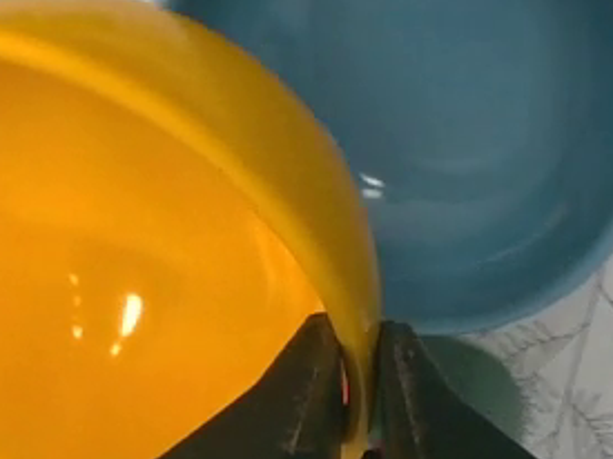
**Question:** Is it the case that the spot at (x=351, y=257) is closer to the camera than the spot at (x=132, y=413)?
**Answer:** Yep

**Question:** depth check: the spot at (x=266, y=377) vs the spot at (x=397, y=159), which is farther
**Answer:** The spot at (x=397, y=159)

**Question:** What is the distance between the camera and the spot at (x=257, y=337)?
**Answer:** Approximately 171 millimetres

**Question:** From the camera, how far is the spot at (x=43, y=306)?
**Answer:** Approximately 174 millimetres

